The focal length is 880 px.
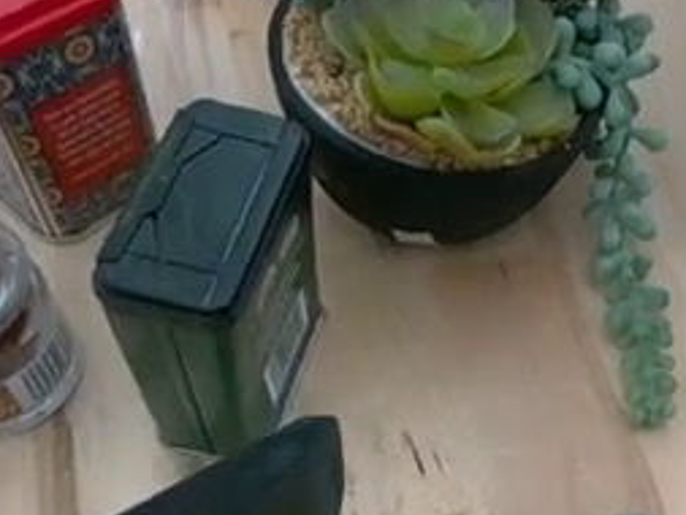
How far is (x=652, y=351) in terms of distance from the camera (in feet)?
0.884

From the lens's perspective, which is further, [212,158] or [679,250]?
[679,250]

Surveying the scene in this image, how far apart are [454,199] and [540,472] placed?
0.086m

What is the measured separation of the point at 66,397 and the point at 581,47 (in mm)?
183

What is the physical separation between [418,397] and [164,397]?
0.076 m

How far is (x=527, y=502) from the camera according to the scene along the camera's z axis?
0.821 feet

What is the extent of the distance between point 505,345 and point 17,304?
0.453 ft

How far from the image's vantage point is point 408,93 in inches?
9.21

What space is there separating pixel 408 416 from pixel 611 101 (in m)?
0.115

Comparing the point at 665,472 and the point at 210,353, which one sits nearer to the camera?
the point at 210,353

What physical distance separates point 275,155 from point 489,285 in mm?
106

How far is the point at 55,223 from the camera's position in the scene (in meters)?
0.294

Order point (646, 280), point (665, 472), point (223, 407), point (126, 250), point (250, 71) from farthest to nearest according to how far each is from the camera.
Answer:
point (250, 71) > point (646, 280) > point (665, 472) > point (223, 407) > point (126, 250)

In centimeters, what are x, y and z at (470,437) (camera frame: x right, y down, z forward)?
(3.9, 5.5, 26.2)

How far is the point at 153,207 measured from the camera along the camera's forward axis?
0.676 feet

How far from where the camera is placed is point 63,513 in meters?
0.252

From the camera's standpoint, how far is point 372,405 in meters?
0.268

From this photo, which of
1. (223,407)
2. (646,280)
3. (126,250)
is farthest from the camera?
(646,280)

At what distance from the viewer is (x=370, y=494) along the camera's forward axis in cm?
25.2

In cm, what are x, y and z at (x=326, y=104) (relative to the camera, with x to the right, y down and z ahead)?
(-0.3, -4.2, 25.4)

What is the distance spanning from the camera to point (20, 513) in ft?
0.828

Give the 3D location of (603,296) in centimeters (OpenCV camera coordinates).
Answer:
(8.9, 1.3, 29.0)
